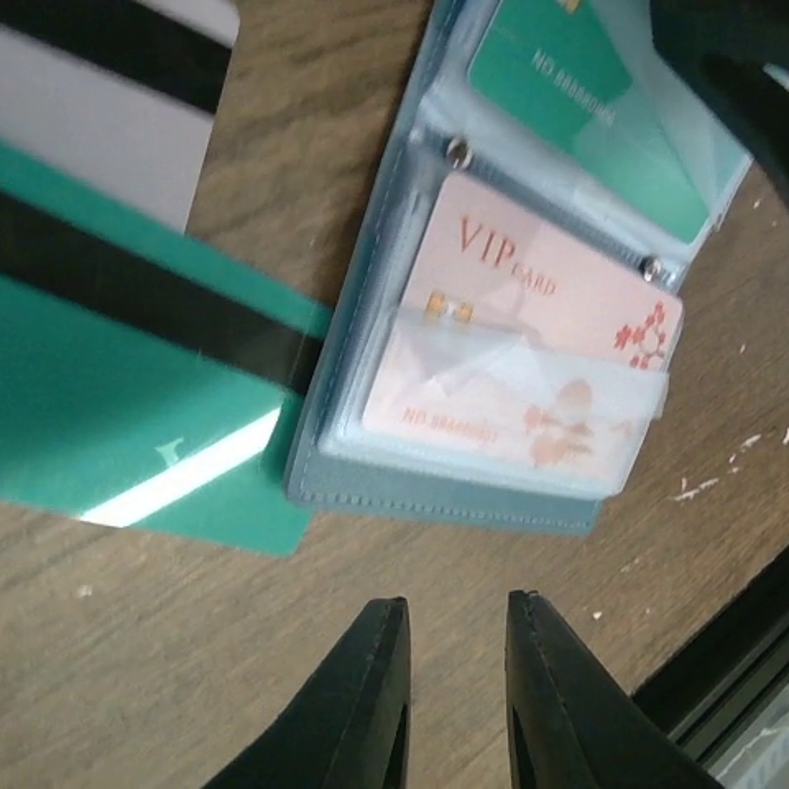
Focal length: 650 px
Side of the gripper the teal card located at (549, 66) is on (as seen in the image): right
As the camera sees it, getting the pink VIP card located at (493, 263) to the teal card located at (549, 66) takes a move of 1.1 centimeters to the right, 4.0 centimeters up and 0.3 centimeters back.
